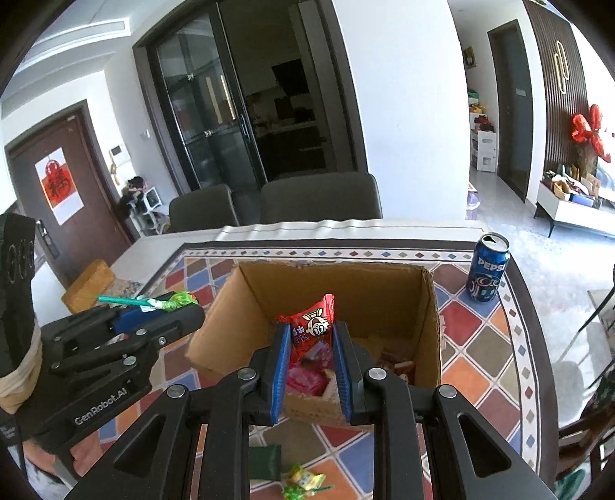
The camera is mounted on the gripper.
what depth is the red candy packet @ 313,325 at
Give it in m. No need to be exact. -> 0.12 meters
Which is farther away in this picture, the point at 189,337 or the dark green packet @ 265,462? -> the point at 189,337
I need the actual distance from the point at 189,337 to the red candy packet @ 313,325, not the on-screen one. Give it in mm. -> 401 millimeters
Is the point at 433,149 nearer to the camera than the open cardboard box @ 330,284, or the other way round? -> the open cardboard box @ 330,284
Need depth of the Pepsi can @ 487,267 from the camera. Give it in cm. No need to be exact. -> 28 centimeters
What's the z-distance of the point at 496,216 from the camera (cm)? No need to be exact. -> 167 centimeters
